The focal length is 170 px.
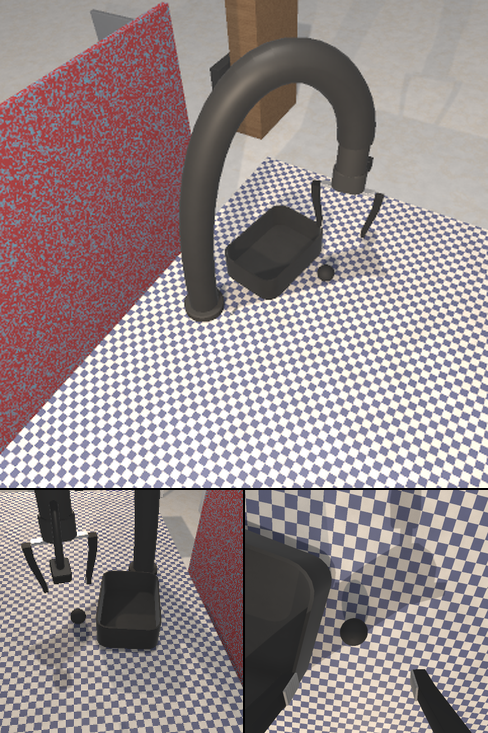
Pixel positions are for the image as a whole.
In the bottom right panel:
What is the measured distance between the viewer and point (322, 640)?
28.1cm

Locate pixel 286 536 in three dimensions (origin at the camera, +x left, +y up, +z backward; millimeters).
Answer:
(101, 95, -229)

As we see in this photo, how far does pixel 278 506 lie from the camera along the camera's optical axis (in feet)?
0.713

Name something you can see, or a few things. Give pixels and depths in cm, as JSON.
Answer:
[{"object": "ball", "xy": [353, 631], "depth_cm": 22.9}]

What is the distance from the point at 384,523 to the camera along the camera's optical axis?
213 millimetres

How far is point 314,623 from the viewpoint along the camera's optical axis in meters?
0.225

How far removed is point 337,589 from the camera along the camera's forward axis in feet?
0.818

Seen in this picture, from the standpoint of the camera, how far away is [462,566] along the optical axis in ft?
0.733

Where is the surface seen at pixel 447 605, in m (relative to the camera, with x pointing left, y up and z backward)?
(-0.123, 0.009, -0.245)

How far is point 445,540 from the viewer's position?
8.42 inches

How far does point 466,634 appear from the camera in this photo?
0.849ft
